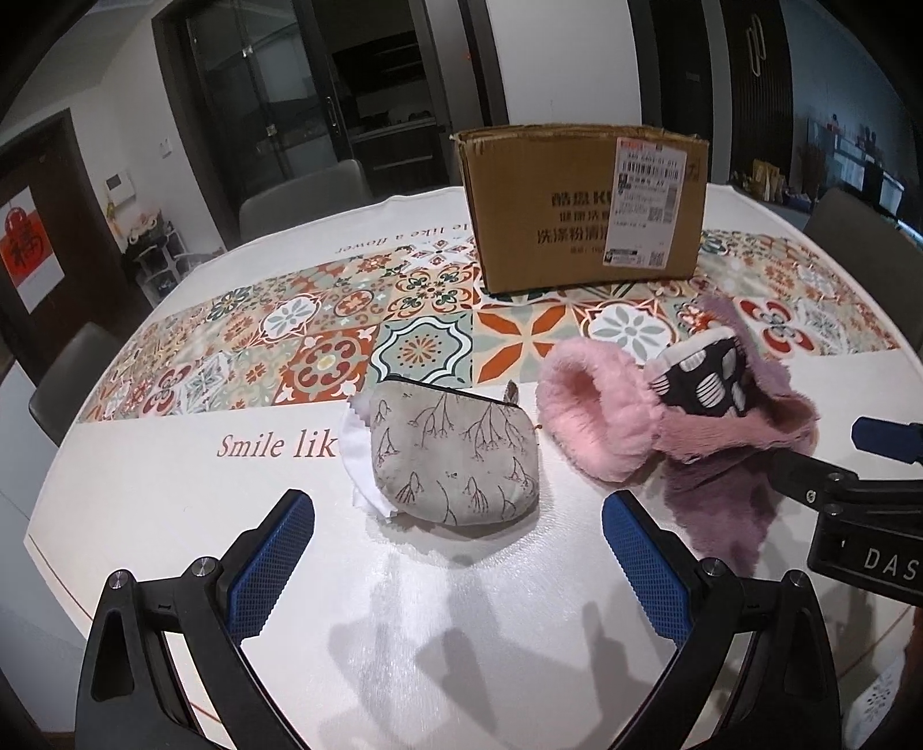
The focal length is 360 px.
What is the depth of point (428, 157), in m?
2.740
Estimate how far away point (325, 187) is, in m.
0.690
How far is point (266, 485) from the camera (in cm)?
22.7
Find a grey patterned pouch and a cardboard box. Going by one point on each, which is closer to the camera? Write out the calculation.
Grey patterned pouch: pixel (453, 457), depth ≈ 17.4 cm
Cardboard box: pixel (540, 186), depth ≈ 24.6 cm
Comparison: 17.4 < 24.6
Closer to the camera: grey patterned pouch
